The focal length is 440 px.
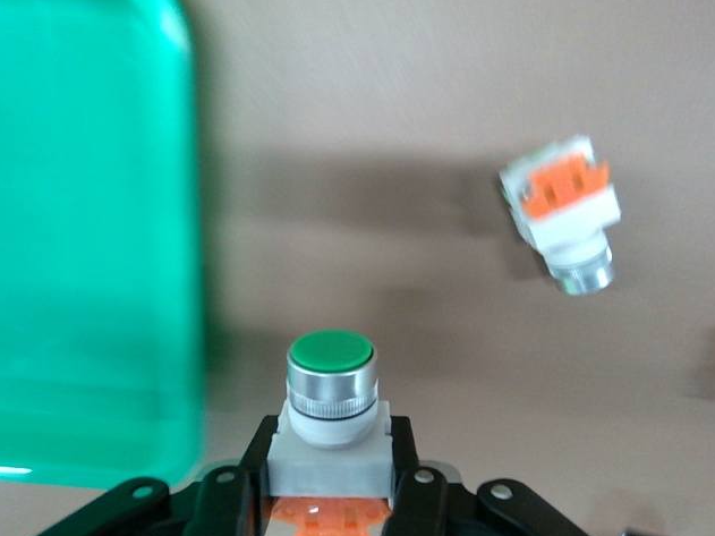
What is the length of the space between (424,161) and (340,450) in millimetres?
133

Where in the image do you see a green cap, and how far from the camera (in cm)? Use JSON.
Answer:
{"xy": [331, 350], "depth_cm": 12.7}

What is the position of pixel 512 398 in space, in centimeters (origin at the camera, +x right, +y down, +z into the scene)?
(8.8, 7.4, 24.5)

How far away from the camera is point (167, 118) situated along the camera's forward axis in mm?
172

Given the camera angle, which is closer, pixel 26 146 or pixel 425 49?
pixel 425 49

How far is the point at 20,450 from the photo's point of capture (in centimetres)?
24.2

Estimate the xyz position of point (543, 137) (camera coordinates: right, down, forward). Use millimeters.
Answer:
(84, -59, 198)

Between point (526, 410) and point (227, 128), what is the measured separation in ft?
0.716

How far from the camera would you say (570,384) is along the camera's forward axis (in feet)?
0.792

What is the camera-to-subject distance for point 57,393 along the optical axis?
0.839 feet

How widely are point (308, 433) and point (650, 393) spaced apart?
0.215 metres

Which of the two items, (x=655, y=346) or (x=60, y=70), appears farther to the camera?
(x=655, y=346)

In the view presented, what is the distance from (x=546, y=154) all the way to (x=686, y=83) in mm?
67

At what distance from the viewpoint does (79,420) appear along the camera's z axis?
25.6 centimetres

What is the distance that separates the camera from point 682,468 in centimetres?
25.8

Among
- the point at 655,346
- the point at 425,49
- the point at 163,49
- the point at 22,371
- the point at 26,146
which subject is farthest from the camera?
the point at 22,371

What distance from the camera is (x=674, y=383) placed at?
0.238 meters

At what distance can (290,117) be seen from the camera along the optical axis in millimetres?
199
